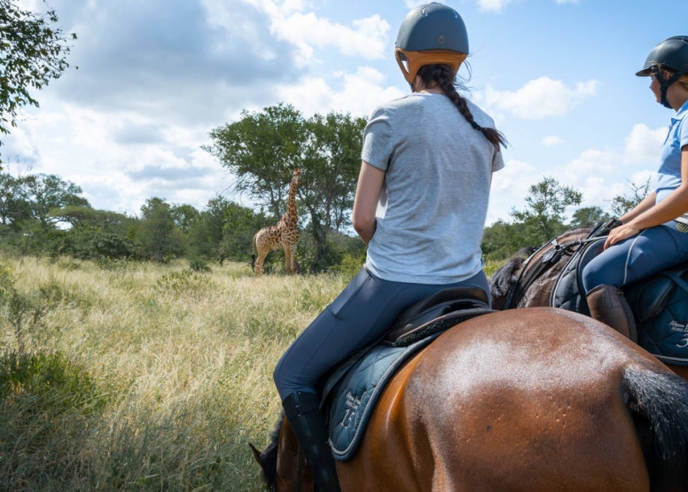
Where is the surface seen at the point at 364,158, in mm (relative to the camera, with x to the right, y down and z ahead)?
(80, -339, 2041)

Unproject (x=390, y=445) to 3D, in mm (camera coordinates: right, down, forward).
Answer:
(143, 611, 1620)

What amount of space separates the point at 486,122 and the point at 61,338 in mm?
4851

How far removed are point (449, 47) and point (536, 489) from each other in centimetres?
166

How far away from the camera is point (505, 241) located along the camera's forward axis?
77.3ft

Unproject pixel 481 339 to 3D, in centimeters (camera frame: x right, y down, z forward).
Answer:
(41, 28, 157)

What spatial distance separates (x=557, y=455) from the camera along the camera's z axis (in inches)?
49.8

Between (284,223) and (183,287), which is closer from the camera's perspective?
(183,287)

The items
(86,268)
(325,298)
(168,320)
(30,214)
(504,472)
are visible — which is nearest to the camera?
(504,472)

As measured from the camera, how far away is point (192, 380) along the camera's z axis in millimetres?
4652

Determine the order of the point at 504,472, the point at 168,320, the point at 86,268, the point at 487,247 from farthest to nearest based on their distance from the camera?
the point at 487,247 → the point at 86,268 → the point at 168,320 → the point at 504,472

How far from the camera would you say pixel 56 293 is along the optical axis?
25.8 feet

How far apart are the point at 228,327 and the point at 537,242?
16.2 metres

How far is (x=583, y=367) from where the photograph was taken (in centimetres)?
136

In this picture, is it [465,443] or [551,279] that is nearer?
[465,443]

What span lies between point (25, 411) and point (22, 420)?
112 millimetres

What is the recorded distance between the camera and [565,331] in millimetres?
1500

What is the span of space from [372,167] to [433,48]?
0.58 metres

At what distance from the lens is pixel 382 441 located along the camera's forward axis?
5.42ft

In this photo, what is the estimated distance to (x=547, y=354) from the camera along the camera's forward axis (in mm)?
1423

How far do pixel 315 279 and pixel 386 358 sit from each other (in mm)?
10208

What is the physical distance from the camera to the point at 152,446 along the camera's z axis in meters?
3.29

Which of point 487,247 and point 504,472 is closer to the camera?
point 504,472
